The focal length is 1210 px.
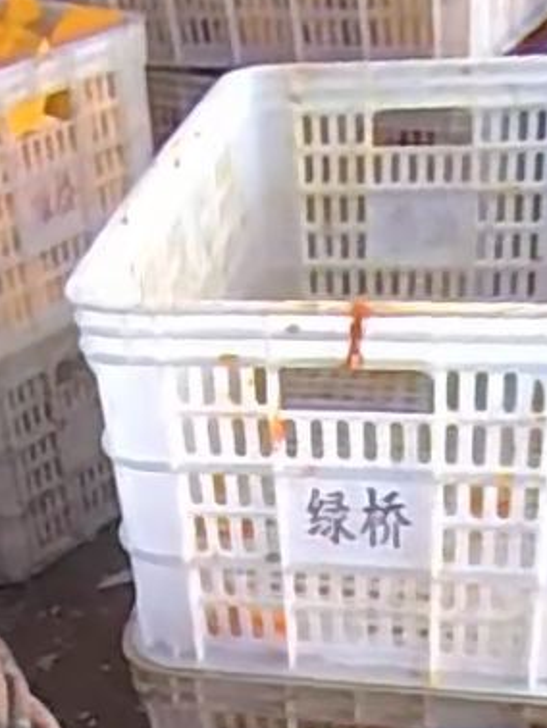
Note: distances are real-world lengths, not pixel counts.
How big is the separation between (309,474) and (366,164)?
0.473 m

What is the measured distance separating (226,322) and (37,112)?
595 millimetres

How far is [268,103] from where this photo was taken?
1134mm

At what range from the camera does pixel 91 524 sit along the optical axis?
1.469m

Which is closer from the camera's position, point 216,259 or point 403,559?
point 403,559

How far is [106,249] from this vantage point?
0.794 m

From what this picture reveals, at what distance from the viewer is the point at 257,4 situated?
137.0 centimetres

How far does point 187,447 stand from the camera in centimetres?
76.6

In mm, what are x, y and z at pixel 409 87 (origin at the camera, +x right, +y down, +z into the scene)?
(119, -241, 1122)

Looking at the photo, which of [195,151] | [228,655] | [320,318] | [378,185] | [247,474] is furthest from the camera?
[378,185]

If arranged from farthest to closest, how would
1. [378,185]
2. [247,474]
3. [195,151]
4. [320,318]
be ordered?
[378,185] → [195,151] → [247,474] → [320,318]

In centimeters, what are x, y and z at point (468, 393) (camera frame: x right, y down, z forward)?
(11.3, 1.8, 71.1)

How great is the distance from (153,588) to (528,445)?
27.7 cm

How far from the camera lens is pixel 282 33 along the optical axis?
4.479ft

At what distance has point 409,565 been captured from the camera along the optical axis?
2.555 feet

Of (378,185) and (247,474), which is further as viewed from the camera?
(378,185)

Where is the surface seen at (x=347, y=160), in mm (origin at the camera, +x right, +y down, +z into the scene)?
(68, -185, 1161)

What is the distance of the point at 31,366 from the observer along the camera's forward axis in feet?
4.321

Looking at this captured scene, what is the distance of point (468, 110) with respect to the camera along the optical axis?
1.128 metres

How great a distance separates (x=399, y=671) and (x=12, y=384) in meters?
0.637

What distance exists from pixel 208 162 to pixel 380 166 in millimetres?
233

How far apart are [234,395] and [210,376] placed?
19mm

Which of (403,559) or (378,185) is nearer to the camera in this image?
(403,559)
